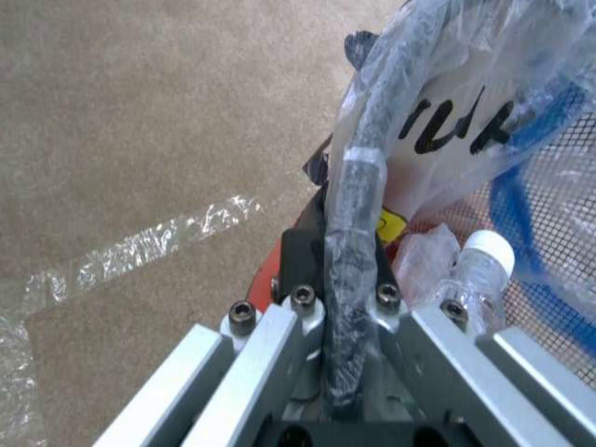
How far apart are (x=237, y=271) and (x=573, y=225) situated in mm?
450

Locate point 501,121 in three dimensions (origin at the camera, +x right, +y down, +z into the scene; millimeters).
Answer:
(105, -39, 155)

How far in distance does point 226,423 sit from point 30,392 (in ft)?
1.517

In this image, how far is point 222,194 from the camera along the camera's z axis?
587 millimetres

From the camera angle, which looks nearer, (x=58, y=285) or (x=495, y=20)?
(x=495, y=20)

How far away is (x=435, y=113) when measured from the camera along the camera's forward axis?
14.2 cm

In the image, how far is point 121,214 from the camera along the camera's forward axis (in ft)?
1.654

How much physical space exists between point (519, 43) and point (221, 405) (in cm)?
15.2

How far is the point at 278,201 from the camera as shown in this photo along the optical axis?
0.627m

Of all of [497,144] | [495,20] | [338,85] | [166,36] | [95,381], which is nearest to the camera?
[495,20]

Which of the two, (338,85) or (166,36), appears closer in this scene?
(166,36)

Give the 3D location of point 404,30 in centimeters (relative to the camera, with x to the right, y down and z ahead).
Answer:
(3.9, -5.3, 11.1)

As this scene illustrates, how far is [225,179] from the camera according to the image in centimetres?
60.4

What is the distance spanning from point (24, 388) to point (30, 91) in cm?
39.6

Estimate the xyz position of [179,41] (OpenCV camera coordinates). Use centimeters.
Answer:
(-28.1, -32.3, 72.0)

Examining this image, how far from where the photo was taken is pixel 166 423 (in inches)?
2.67

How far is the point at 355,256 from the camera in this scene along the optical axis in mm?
100

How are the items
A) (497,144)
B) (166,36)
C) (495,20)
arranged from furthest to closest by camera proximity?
(166,36), (497,144), (495,20)

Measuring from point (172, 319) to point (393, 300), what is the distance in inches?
17.26

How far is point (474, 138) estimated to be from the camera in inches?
6.26

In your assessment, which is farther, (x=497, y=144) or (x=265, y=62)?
(x=265, y=62)

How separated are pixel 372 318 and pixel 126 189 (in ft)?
1.767

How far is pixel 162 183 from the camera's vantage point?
554 mm
